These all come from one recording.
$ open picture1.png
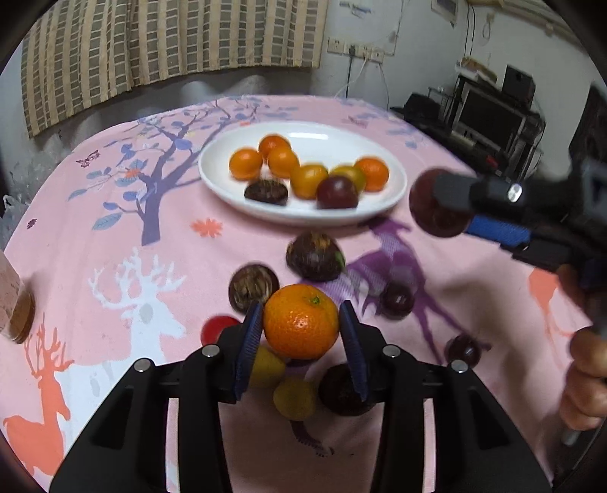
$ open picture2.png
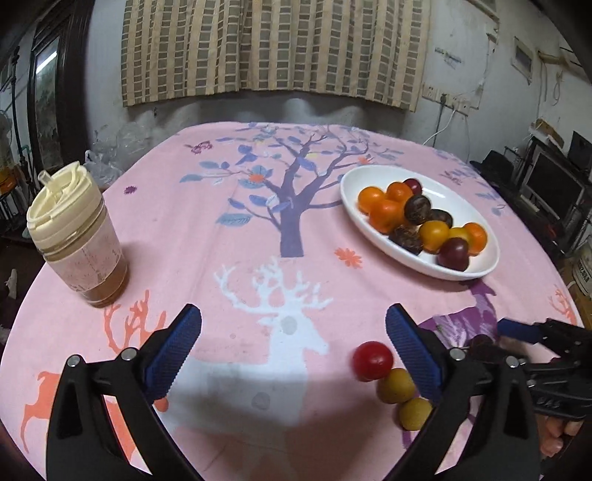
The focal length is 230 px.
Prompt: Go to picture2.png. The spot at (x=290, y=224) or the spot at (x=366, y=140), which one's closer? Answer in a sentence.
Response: The spot at (x=290, y=224) sits closer.

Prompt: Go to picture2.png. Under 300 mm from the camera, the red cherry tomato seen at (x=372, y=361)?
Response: yep

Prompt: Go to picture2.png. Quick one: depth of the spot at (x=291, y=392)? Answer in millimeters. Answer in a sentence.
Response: Its depth is about 136 mm.

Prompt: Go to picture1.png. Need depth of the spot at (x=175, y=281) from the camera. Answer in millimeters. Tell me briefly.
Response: Around 169 mm.

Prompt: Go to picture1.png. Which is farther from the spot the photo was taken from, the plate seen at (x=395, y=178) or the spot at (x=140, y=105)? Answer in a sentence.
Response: The spot at (x=140, y=105) is further away.

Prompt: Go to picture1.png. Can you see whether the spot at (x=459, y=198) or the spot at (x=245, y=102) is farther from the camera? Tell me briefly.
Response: The spot at (x=245, y=102), I'd say.

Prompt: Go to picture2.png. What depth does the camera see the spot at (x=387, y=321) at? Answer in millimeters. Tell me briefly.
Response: Roughly 109 mm from the viewpoint.

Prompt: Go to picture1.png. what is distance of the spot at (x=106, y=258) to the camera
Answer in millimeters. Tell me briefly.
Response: Somewhere near 172 mm.

